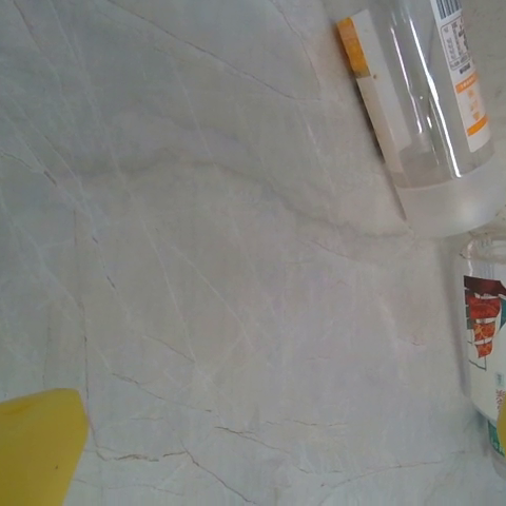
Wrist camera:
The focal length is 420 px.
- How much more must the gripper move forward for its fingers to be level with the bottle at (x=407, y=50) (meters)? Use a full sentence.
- Along the gripper's pointing direction, the bottle at (x=407, y=50) lies ahead of the fingertips by 0.151m.
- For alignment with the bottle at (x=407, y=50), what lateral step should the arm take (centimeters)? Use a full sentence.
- The side offset from the fingertips to the bottle at (x=407, y=50) works out to 5.6cm right.
